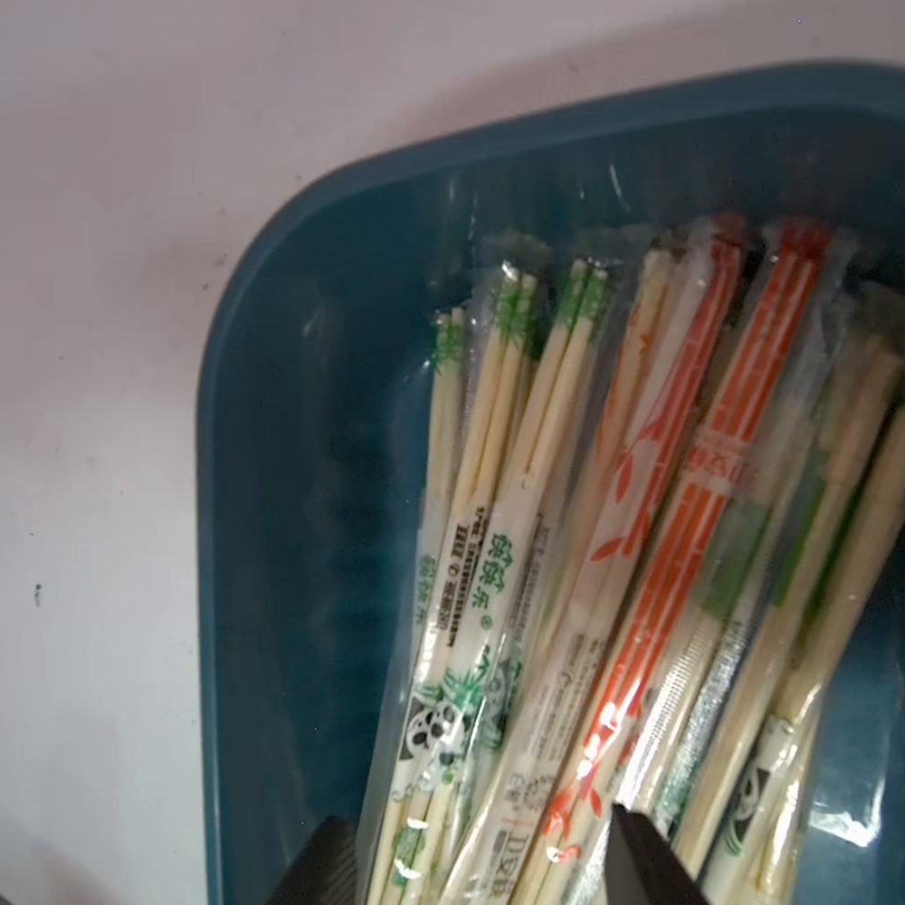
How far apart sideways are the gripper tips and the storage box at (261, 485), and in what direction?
Left 0.063 m.
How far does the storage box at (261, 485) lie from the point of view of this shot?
0.161 m.
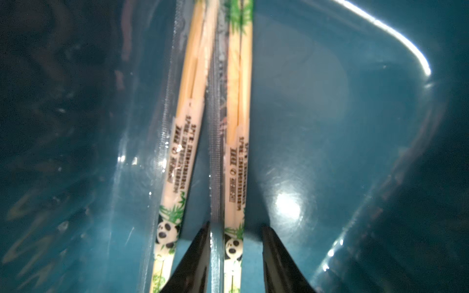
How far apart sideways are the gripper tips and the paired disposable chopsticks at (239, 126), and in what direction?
Right 0.002 m.
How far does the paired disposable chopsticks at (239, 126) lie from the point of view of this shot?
0.074 m.
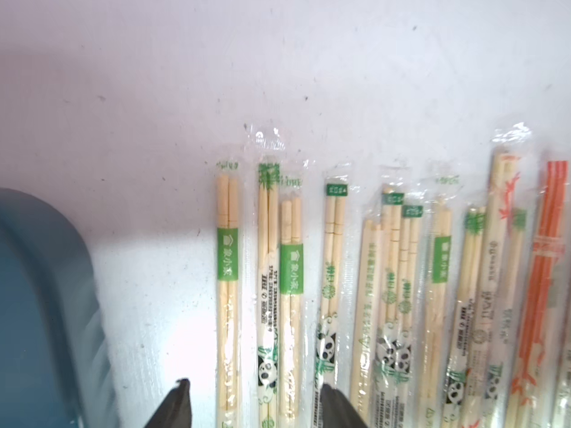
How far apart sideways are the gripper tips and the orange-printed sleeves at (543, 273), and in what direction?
Right 0.183 m.
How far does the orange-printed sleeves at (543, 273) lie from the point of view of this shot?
0.190 m.
